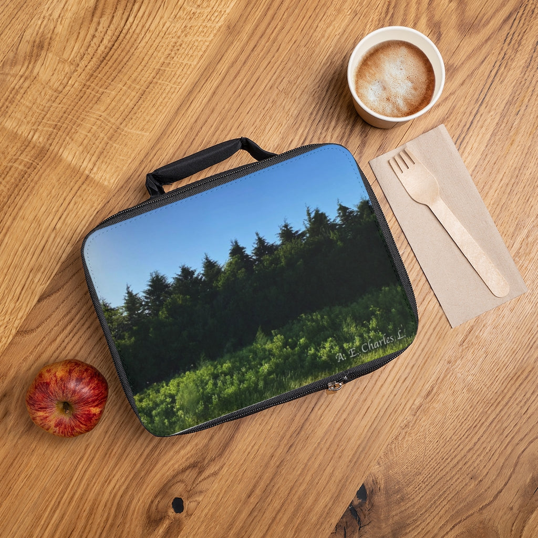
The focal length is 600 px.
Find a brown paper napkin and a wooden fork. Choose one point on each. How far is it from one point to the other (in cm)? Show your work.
Brown paper napkin: pixel (435, 238), depth ≈ 54.8 cm
Wooden fork: pixel (446, 217), depth ≈ 54.6 cm
Offset across the image ≈ 2.1 cm
Depth offset = 54.8 − 54.6 = 0.2 cm
Total distance = √(offset across the image² + depth offset²) = √(2.1² + 0.2²) = 2.1 cm
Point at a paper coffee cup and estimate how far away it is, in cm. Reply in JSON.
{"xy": [376, 41], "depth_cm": 52.7}
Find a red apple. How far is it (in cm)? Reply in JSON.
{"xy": [67, 397], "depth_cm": 50.6}
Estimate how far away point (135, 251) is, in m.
0.496
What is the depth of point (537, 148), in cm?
55.9
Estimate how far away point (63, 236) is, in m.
0.548
